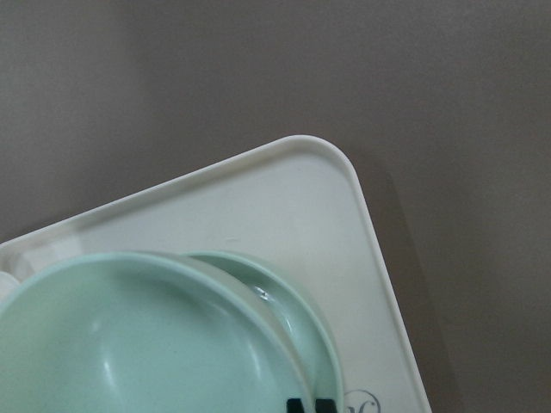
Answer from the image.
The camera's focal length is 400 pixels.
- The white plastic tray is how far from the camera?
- 24.1 cm
